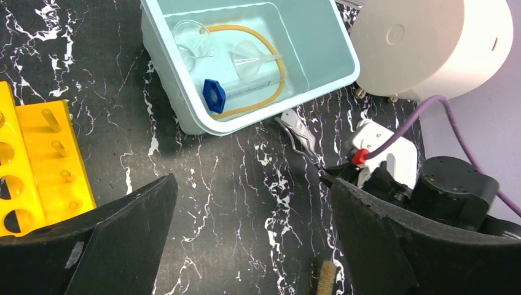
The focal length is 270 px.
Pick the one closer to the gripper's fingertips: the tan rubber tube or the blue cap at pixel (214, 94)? blue cap
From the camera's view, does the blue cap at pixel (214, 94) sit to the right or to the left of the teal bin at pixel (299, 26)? left
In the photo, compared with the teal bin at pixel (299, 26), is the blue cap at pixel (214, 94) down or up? down
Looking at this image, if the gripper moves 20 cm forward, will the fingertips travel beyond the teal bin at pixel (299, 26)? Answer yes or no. no
